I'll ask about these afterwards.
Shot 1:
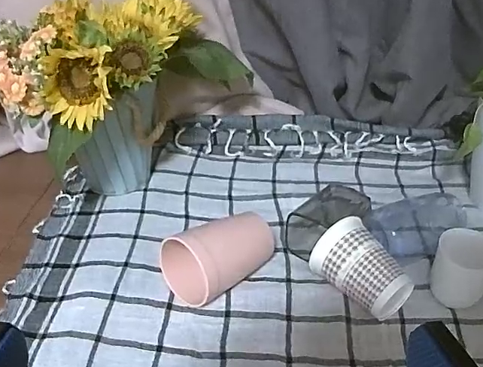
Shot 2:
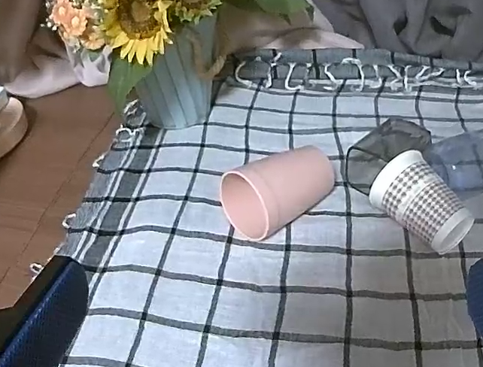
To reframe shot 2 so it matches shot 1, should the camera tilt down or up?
up
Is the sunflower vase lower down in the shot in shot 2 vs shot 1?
no
